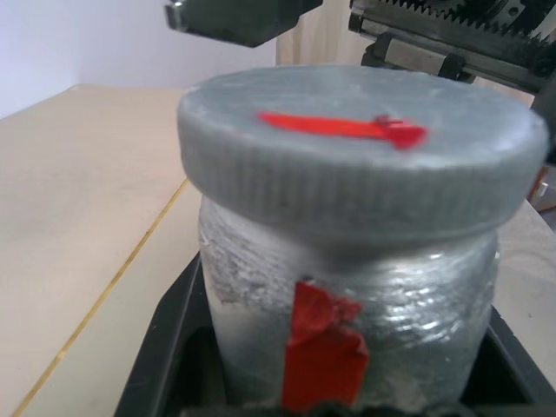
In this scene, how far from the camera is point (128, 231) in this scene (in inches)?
13.34

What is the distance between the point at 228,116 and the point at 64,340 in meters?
0.256

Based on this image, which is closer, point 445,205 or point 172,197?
point 445,205

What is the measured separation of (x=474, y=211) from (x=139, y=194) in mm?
386

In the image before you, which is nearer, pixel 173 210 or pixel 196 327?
pixel 196 327

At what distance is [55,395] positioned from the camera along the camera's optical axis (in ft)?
0.690

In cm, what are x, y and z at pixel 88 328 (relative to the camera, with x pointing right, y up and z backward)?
(-14.1, -8.8, -24.9)

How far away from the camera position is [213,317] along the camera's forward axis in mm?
63

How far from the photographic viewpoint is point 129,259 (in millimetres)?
308

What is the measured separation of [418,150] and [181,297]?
52 millimetres

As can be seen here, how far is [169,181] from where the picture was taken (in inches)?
16.37

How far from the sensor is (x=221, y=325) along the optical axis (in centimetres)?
6.1

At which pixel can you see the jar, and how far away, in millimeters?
(347,330), 59 millimeters

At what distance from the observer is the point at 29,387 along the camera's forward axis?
0.214 m

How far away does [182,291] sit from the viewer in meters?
0.069

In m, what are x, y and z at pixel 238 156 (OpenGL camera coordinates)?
(-0.007, 0.009, -0.056)

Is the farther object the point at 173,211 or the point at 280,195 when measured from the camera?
the point at 173,211

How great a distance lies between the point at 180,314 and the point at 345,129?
0.151 feet
